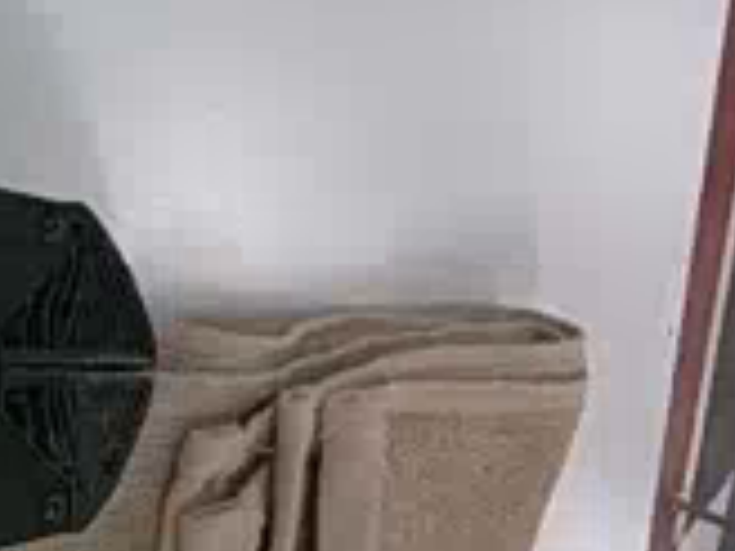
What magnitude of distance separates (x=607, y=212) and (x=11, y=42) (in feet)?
0.907

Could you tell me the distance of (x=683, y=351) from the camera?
10.413 ft

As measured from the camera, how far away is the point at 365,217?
11.62 inches

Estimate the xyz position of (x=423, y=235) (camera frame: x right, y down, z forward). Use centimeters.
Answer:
(1.9, -1.3, 32.0)

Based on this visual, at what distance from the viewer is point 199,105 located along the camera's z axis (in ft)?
0.779

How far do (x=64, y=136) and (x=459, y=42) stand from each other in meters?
0.135

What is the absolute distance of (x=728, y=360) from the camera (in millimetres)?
3585

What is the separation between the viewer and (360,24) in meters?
0.270

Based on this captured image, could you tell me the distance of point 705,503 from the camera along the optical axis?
395.5 centimetres

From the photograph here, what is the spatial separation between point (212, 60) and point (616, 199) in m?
0.234

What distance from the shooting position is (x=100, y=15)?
0.212 metres

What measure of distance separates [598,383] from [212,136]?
0.284 metres

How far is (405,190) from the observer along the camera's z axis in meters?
0.306

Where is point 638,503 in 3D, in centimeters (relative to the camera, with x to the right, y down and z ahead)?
(16.8, 14.1, 57.7)

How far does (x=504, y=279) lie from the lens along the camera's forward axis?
1.210ft

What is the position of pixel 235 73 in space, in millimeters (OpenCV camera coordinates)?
(-31, -48, 242)
